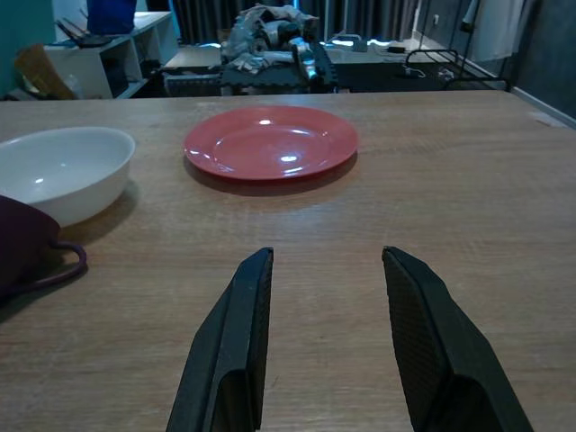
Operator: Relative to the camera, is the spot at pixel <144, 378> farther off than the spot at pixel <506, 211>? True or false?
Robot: false
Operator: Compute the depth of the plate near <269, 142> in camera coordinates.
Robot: 443 mm
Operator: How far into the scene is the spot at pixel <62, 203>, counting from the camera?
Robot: 273 mm
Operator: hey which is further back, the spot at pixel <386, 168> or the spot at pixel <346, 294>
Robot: the spot at pixel <386, 168>
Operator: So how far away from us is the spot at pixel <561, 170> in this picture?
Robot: 385 mm
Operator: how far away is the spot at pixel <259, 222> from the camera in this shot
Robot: 318 mm
